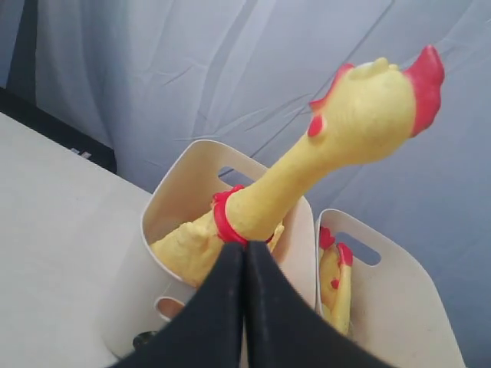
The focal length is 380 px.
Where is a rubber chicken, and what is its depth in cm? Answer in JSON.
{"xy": [377, 105], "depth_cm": 19.2}
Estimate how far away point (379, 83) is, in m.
0.193
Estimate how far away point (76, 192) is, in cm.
49.3
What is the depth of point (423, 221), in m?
0.668
